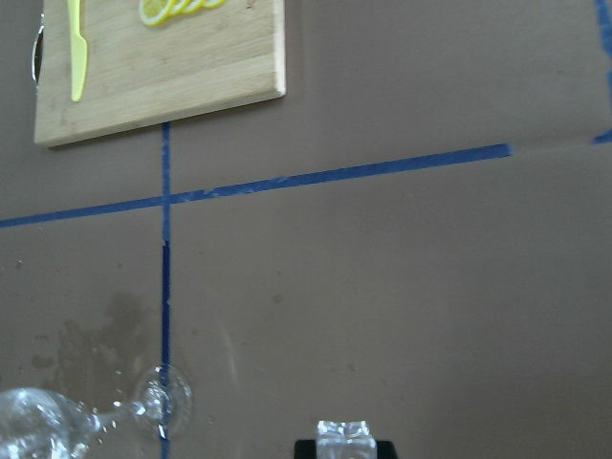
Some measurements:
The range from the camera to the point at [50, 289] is 0.51 meters.
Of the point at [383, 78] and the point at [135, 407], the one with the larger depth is the point at [135, 407].
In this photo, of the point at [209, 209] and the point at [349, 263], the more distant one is the point at [209, 209].
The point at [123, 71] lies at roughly 0.48 meters from the camera.
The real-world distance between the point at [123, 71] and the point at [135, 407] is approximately 0.35 meters.
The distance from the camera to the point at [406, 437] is 0.34 meters.
